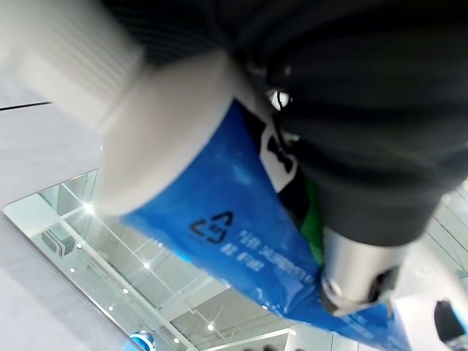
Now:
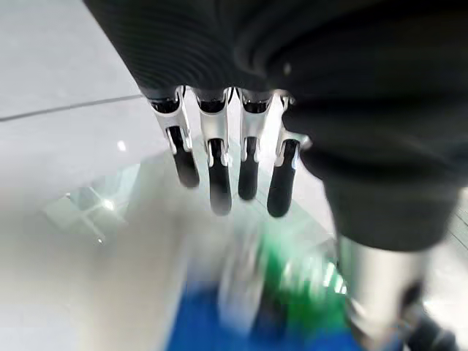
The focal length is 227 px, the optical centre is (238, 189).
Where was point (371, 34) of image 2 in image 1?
on the gripper
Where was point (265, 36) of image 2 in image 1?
on the gripper
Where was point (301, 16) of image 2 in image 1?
on the gripper
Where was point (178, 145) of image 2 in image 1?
moved
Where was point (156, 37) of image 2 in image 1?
on the gripper
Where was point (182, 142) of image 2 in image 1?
moved
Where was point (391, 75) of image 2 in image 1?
on the gripper
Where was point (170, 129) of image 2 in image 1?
moved
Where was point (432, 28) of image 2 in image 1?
on the gripper
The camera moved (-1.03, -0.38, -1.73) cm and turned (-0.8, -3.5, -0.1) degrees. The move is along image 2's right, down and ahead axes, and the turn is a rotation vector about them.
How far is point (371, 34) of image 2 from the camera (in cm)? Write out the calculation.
Match in image 1: it moves with the camera, so can't triangulate
Depth ≈ 4.2 cm
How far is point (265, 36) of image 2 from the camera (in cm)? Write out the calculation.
Match in image 1: it moves with the camera, so can't triangulate
Depth ≈ 5.2 cm
